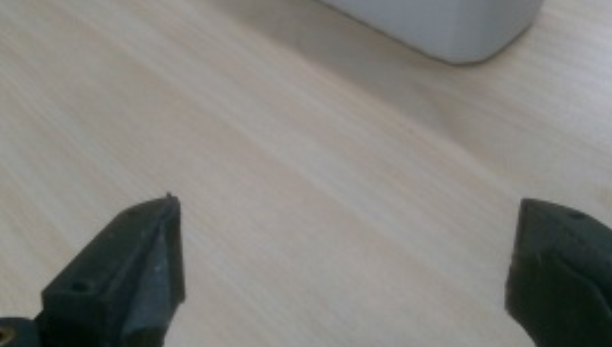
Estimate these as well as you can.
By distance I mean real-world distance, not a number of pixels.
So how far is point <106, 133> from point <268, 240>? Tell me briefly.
Straight line: 9.5 cm.
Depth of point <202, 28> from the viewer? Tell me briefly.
26.2 cm.
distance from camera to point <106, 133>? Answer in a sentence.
That's 22.2 cm.
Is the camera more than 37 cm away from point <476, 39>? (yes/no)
No
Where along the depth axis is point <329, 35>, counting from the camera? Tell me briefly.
About 25.0 cm.
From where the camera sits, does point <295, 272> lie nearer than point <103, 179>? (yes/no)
Yes
